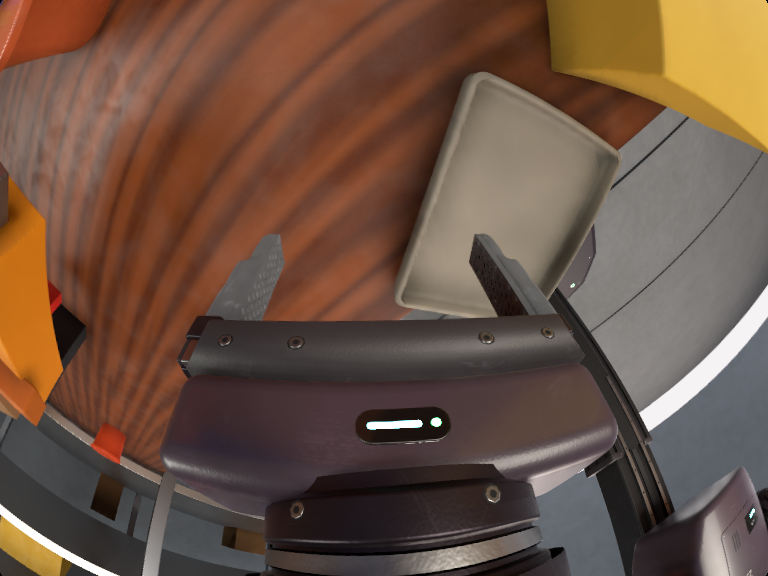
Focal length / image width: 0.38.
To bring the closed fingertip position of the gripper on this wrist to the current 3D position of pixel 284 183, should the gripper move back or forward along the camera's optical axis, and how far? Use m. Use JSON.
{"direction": "forward", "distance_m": 0.020}

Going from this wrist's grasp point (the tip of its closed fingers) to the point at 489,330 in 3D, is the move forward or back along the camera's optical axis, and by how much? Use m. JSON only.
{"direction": "back", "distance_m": 0.086}

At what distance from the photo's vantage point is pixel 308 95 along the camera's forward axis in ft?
0.486

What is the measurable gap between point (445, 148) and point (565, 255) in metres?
0.142

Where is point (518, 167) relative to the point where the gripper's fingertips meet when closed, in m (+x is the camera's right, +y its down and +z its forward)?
(0.098, -0.062, 0.014)

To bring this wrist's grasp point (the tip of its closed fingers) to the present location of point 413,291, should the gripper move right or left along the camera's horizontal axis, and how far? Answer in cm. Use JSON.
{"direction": "right", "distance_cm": 2.8}

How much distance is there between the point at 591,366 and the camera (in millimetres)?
616

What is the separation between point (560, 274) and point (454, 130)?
15.4 cm

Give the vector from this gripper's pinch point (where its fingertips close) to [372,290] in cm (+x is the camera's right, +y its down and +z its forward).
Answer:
(-0.6, 2.5, 8.0)

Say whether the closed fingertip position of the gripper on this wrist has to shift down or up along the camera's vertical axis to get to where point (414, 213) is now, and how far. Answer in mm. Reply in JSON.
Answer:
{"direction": "up", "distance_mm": 30}

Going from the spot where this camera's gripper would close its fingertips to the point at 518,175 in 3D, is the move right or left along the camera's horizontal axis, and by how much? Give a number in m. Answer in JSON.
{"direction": "right", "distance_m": 0.099}

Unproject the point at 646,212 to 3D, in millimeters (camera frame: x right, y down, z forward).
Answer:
(1373, -395, 1027)

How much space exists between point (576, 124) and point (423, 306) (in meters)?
0.181

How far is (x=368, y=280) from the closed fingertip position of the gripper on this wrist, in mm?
76

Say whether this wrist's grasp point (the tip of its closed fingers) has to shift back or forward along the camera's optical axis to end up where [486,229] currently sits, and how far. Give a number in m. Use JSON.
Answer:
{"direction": "forward", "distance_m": 0.044}

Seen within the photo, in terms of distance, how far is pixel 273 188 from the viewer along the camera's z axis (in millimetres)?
184

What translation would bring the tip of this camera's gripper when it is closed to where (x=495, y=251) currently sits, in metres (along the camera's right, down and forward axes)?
(0.061, 0.004, -0.020)

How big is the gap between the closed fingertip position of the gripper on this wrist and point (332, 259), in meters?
0.070

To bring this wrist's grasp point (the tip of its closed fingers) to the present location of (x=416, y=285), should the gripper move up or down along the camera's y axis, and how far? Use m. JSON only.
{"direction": "down", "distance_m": 0.021}

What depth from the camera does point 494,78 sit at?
12.8 cm
